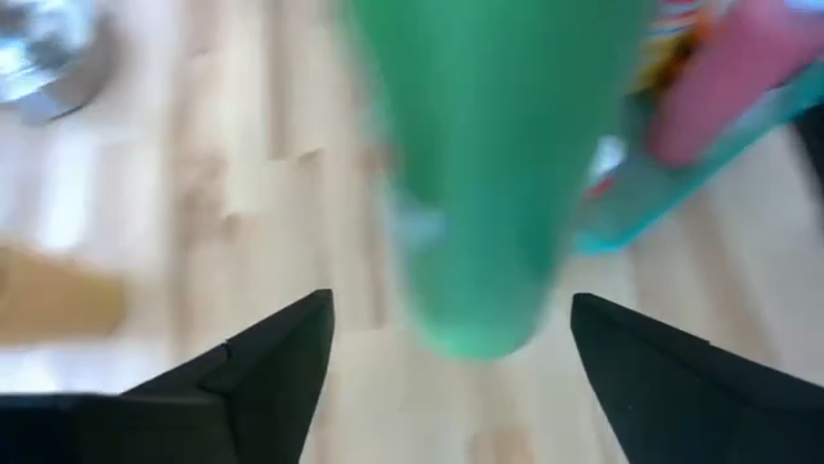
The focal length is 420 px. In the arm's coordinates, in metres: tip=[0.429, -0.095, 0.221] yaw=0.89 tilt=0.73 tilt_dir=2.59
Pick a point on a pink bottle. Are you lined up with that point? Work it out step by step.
Pink bottle: at (767, 40)
Going straight down, the gripper lands at: (463, 367)
Offset right in the picture ≈ 0.148 m
Offset up in the picture ≈ 0.133 m
Picture right, in the arm's axes = (cos(yaw), sin(yaw)) = (cos(0.89), sin(0.89)) = (0.629, 0.777)
Picture up, in the arm's axes = (-sin(yaw), cos(yaw)) = (-0.777, 0.629)
Move = offset right · picture right + offset up · picture up = 0.148 · (0.629, 0.777) + 0.133 · (-0.777, 0.629) = (-0.010, 0.199) m
Target = tip + move = (0.429, -0.095) + (-0.010, 0.199) = (0.419, 0.104) m
Distance to move = √((-0.010)² + 0.199²) = 0.199 m
Lined up (within 0.02 m)? 0.199 ≥ 0.02, so no
